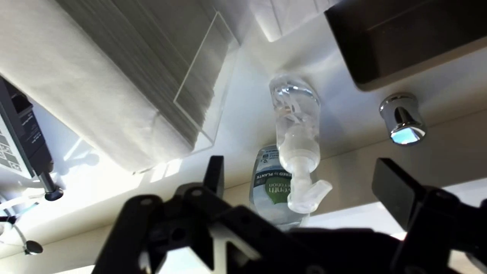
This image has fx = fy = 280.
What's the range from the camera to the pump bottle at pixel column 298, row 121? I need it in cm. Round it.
About 32 cm from the camera.

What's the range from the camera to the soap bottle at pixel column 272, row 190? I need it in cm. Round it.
About 39 cm from the camera.

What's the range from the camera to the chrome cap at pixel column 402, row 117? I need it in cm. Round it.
About 34 cm from the camera.

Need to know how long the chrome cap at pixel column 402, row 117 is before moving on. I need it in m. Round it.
About 0.07 m.

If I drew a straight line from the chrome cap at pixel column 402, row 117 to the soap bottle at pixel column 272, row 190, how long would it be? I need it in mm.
Just about 189 mm.

